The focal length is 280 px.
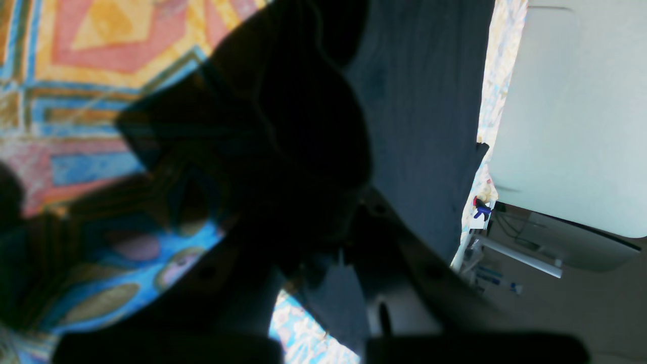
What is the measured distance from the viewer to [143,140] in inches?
2.78

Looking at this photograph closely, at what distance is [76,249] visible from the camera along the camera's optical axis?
6.5 centimetres

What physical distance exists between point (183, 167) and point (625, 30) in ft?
2.614

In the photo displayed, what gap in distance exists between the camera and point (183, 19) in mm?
70

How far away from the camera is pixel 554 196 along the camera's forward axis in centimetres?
82.0

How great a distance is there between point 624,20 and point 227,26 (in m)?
0.766

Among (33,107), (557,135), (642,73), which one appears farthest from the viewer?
(557,135)

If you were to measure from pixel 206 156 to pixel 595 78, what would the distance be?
2.688ft

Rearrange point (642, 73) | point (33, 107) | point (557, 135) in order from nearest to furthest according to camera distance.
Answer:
1. point (33, 107)
2. point (642, 73)
3. point (557, 135)

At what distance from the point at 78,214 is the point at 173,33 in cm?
4.9

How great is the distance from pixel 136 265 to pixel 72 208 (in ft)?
0.074

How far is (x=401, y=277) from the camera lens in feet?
0.229

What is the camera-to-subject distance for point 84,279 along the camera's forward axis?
0.068 metres

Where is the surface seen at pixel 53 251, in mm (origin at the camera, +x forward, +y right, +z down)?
(62, -63, 15)

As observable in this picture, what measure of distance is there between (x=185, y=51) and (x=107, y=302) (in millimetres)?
70

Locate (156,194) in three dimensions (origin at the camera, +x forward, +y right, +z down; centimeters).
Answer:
(7.7, -4.8, 0.3)

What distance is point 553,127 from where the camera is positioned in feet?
2.291

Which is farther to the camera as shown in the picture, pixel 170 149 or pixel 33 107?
pixel 170 149

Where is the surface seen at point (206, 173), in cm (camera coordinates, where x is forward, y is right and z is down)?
(8.7, -3.9, -0.4)

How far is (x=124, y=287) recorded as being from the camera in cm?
7.5

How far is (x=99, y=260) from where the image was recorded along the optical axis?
69 mm

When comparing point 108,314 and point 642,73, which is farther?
point 642,73

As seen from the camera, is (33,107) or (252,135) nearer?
(33,107)
